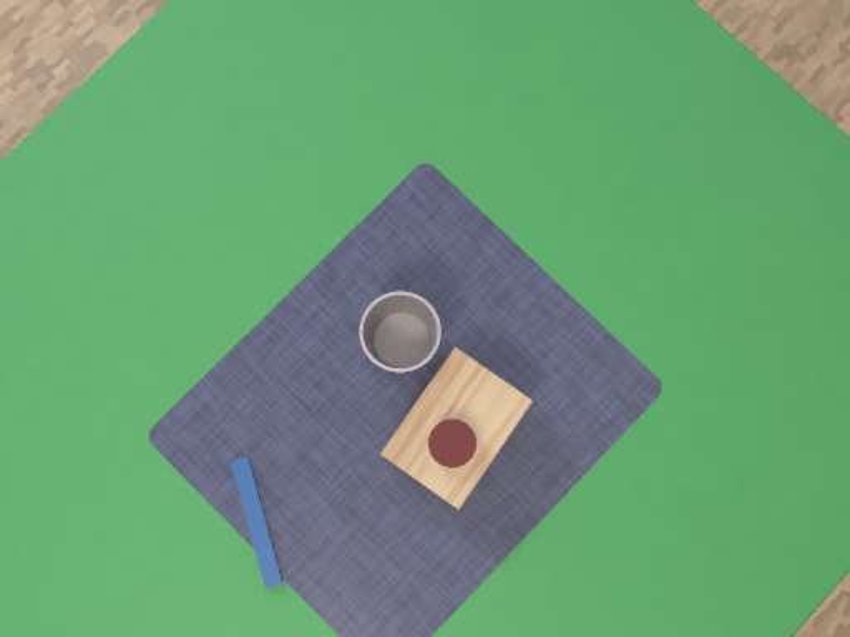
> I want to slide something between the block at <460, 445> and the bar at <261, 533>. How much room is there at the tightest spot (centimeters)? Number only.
9
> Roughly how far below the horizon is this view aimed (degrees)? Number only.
82
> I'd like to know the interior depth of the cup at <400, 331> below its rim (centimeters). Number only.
4
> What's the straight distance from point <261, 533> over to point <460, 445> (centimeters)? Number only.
15
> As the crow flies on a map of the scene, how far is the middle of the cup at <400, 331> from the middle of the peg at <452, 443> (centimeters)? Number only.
8
